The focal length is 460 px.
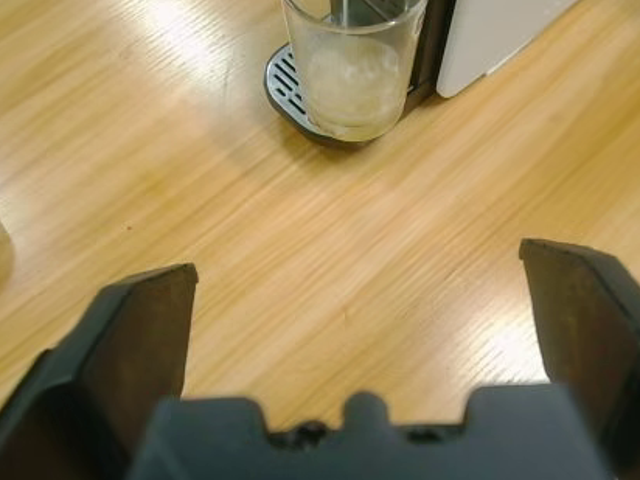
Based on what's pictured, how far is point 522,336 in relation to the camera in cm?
26.1

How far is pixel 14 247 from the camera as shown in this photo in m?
0.304

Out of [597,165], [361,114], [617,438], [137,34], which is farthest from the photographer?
[137,34]

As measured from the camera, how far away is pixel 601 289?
0.084 meters

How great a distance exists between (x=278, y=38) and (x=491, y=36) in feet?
0.500

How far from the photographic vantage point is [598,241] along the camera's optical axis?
28.4 cm

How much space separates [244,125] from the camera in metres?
0.335

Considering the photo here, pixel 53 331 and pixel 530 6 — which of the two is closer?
pixel 53 331

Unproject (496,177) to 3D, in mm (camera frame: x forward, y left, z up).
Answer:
(308, -118, 41)

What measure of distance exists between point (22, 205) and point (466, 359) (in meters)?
0.296

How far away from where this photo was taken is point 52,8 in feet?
1.269

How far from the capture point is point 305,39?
0.785 feet

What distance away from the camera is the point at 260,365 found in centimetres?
26.4

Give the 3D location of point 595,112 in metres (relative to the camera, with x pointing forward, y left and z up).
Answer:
(0.325, -0.194, 0.090)

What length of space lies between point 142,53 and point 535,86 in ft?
0.934

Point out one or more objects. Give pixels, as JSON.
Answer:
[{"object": "drip grate", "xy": [291, 86]}]

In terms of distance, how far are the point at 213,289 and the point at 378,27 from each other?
0.168m

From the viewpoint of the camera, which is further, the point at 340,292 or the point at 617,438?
the point at 340,292
